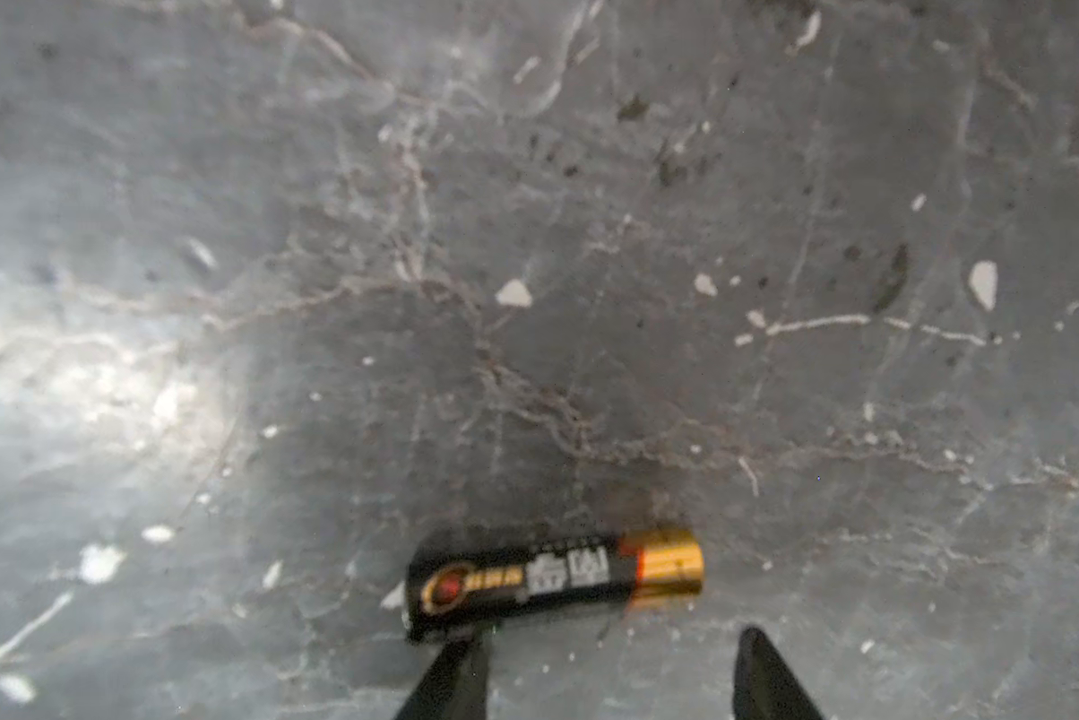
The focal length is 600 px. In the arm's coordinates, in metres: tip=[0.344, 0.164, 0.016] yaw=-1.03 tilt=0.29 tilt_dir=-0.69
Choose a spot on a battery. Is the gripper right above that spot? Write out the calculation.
Battery: pixel (467, 590)
Spot straight below the gripper: (595, 615)
Offset right in the picture ≈ -0.020 m
Offset up in the picture ≈ 0.015 m
Picture right, in the arm's axes = (cos(yaw), sin(yaw)) = (cos(-1.03), sin(-1.03)) = (0.515, -0.857)
Picture up, in the arm's axes = (-sin(yaw), cos(yaw)) = (0.857, 0.515)
Move = offset right × picture right + offset up × picture up = -0.020 × (0.515, -0.857) + 0.015 × (0.857, 0.515) = (0.003, 0.025) m
Goal = tip + move = (0.344, 0.164) + (0.003, 0.025) = (0.347, 0.189) m
Length of the move = √(0.003² + 0.025²) = 0.025 m
Lined up (within 0.02 m)? 0.025 ≥ 0.02, so no
